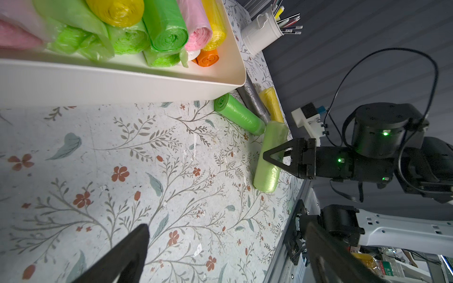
Tell me how to nudge the arm so it's aiming right at the cream-white storage box located at (122, 83). Answer in millimeters. Just the number. Positive means right and up.
Answer: [-90, 68]
Report fingertip-to-grey roll located at (252, 100) range. Answer in millimeters. Just the number.
Answer: 352
Is the darker green roll located at (239, 113) rightward of where the gripper currently is? Return a boolean.
Answer: true
Project the fingertip-to-cream-white storage box located at (122, 83) vector onto the approach axis: how long is it? Answer in millimeters. Just the number.
Answer: 82
